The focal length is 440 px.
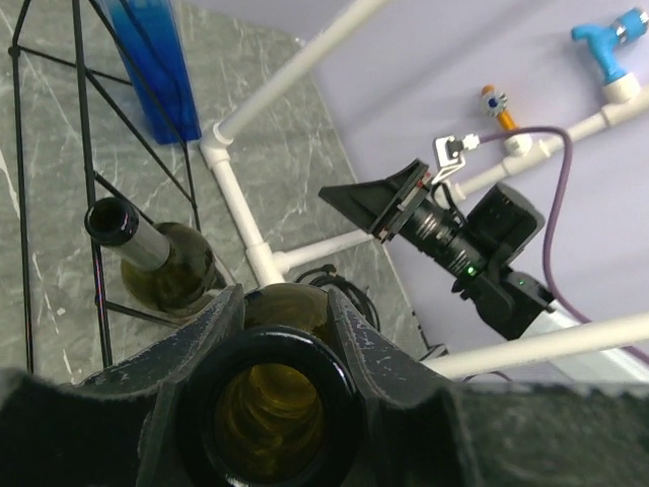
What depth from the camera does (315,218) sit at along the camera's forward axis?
75.0 centimetres

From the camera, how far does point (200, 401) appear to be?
73 millimetres

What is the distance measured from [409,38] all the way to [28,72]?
63.4cm

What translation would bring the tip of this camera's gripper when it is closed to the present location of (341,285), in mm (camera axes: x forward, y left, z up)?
(561, -39, -50)

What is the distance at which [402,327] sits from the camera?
2.680ft

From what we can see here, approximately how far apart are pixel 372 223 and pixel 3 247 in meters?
0.379

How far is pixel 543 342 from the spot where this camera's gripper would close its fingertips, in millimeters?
348

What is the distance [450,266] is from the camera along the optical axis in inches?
20.80

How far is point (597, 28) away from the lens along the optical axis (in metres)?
0.634

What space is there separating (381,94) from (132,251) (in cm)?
72.4

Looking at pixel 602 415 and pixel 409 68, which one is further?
pixel 409 68

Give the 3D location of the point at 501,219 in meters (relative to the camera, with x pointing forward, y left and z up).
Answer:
(0.492, -0.195, 0.026)

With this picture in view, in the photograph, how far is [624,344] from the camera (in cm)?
37.3

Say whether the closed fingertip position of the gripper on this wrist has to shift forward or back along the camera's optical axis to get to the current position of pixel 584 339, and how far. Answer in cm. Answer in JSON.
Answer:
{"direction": "forward", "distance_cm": 24.0}

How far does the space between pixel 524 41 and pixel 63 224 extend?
2.371 feet

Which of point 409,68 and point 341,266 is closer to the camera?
point 341,266

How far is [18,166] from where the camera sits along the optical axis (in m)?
0.430

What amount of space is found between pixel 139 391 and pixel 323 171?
77.0 cm

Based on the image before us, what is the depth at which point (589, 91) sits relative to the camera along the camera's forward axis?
0.673 m

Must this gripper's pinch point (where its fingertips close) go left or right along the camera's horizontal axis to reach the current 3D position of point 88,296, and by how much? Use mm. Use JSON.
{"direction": "left", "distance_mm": 231}

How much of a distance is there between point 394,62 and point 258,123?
31.1cm

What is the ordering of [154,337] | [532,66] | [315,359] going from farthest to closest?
1. [532,66]
2. [154,337]
3. [315,359]

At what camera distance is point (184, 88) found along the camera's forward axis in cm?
48.7

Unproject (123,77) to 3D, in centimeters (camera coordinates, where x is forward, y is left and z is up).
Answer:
(56.8, 26.7, 22.0)

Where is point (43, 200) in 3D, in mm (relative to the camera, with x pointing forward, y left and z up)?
(440, 293, 45)

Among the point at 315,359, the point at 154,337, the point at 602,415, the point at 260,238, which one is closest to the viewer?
the point at 602,415

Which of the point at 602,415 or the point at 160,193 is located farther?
the point at 160,193
